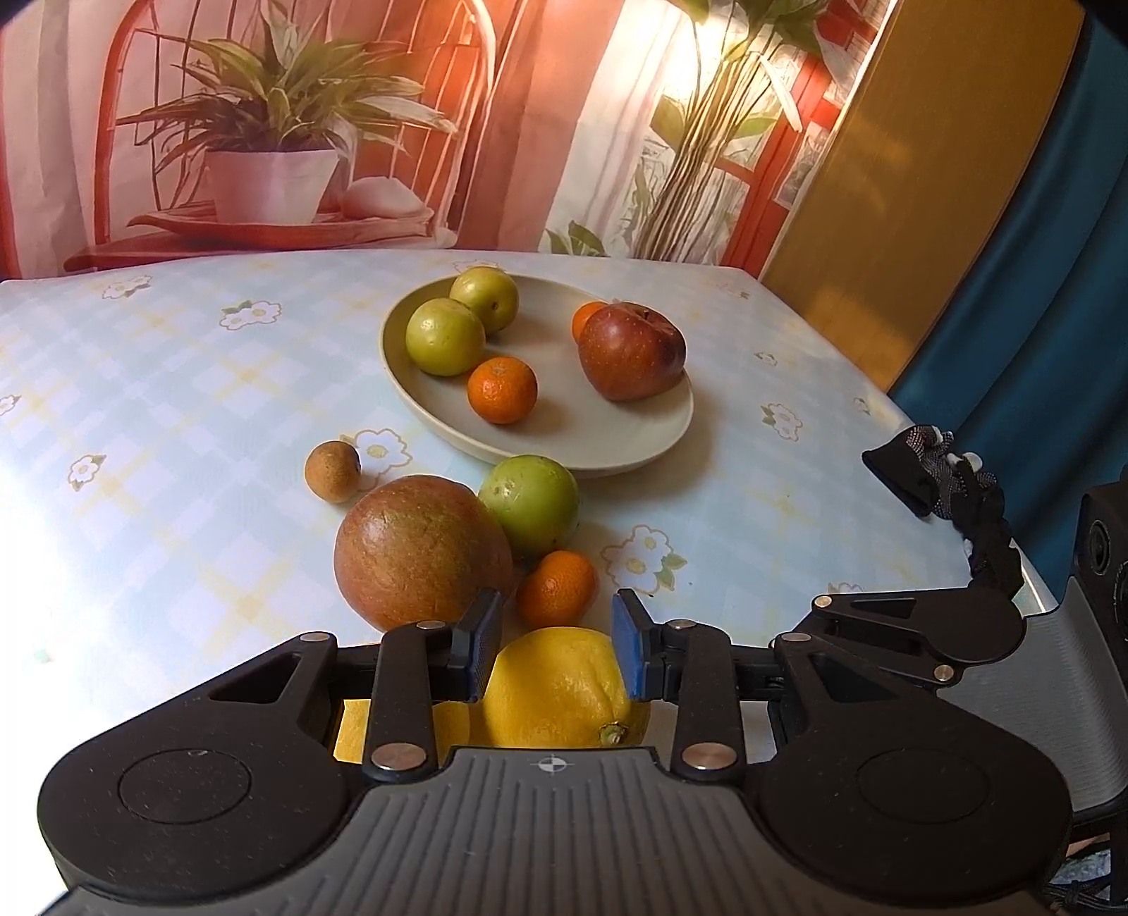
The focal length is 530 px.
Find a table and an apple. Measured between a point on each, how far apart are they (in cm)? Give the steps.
Table: at (177, 423), depth ≈ 23.2 cm
Apple: at (632, 351), depth ≈ 29.1 cm
Offset in the image plane ≈ 25.0 cm
Depth offset = 29.1 - 23.2 = 5.9 cm
Straight-line distance = sqrt(offset in the image plane^2 + depth offset^2) = sqrt(25.0^2 + 5.9^2) = 25.7 cm
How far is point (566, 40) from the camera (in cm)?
40.2
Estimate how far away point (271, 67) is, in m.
0.319
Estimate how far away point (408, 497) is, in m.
0.169
